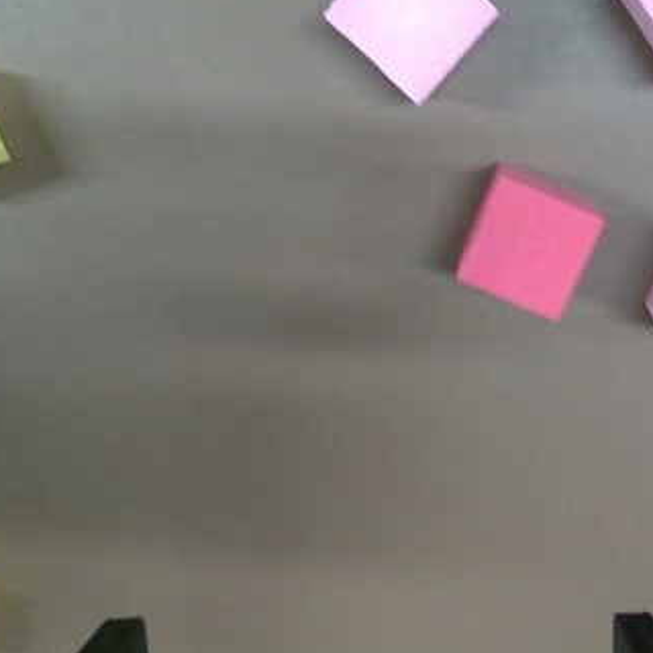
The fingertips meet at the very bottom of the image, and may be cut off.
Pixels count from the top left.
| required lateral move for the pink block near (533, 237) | right |
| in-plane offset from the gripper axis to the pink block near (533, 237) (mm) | right 65, up 82 |
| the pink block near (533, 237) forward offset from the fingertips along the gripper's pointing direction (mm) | 261 |
